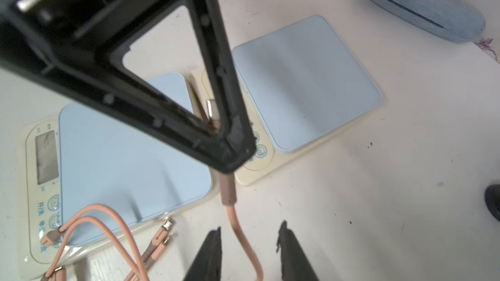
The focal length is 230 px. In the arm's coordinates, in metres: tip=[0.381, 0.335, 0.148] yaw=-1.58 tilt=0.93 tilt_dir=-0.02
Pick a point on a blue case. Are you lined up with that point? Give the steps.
Blue case: pixel (422, 8)
Spot straight below the gripper: (245, 239)
Error right in the picture ~ 0.220 m
Error up in the picture ~ 0.246 m
Picture right, in the arm's axes = (cos(yaw), sin(yaw)) = (cos(-1.58), sin(-1.58)) = (-0.009, -1.000)
Picture up, in the arm's axes = (-sin(yaw), cos(yaw)) = (1.000, -0.009)
Move = error right * picture right + error up * picture up = 0.220 * (-0.009, -1.000) + 0.246 * (1.000, -0.009) = (0.244, -0.222) m
New position = tip + move = (0.381, 0.335) + (0.244, -0.222) = (0.625, 0.113) m
Distance to move = sqrt(0.244**2 + (-0.222)**2) = 0.330 m
Lined up (within 0.02 m)? 0.330 >= 0.02, so no
